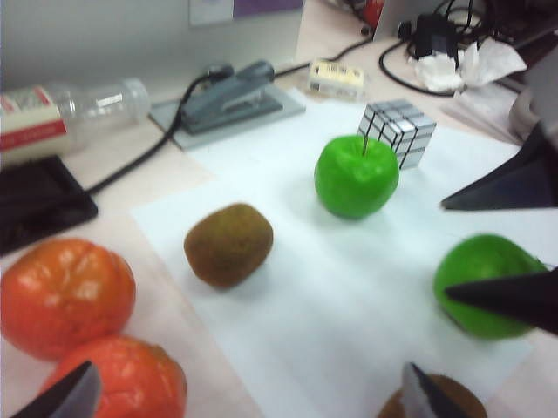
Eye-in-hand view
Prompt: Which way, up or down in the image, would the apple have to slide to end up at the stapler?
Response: up

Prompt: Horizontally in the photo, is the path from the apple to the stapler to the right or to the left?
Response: left

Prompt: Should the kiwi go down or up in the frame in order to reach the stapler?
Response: up

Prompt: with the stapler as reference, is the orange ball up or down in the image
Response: down

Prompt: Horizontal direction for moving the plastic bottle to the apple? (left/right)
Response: right

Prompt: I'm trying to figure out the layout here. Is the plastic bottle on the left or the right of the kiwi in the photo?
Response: left

